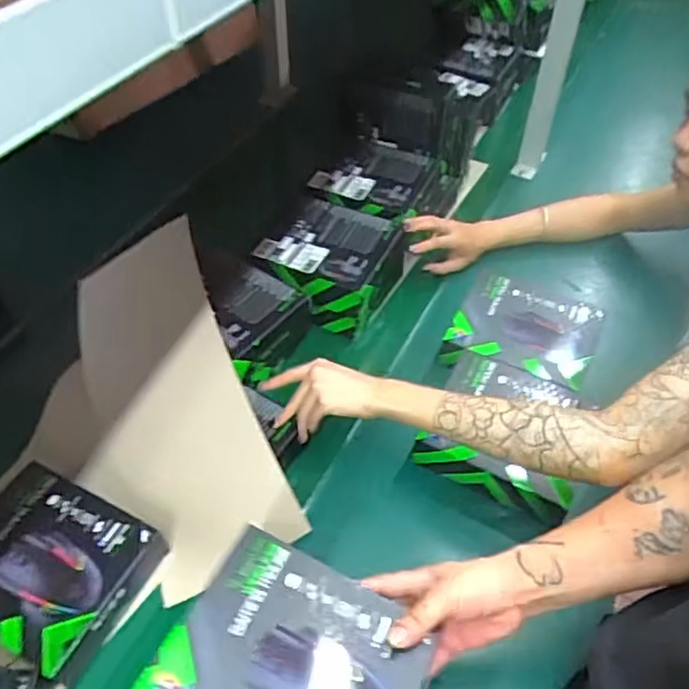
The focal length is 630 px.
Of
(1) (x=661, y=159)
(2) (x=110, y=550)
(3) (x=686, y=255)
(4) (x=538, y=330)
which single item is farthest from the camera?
(1) (x=661, y=159)

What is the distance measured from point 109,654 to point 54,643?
2.52 inches

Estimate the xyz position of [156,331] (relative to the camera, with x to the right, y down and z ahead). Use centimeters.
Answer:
(-23.3, -1.6, 78.2)

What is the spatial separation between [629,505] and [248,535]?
30.6cm

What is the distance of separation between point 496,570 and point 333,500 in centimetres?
24.6

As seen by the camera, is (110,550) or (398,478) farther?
(398,478)

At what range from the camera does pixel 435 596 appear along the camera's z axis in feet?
1.685

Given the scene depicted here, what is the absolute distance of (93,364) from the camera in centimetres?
77.6

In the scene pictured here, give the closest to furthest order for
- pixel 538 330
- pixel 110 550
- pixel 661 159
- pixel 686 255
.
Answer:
pixel 110 550 → pixel 538 330 → pixel 686 255 → pixel 661 159

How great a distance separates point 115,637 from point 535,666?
0.424 metres

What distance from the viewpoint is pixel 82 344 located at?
77.1 cm

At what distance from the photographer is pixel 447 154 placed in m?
1.025

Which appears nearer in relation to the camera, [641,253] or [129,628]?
[129,628]

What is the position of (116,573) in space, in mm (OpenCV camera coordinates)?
(-223, 225, 619)

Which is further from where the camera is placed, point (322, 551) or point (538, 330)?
point (538, 330)

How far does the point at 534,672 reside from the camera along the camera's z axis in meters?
0.631

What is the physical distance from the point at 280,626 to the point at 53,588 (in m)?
0.263

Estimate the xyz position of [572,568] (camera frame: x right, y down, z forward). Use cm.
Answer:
(18.1, 17.8, 50.1)

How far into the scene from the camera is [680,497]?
46.8cm

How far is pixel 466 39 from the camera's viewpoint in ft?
4.316

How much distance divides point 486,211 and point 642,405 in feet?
2.206

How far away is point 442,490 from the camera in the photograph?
0.739 metres

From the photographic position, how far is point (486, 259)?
961 millimetres
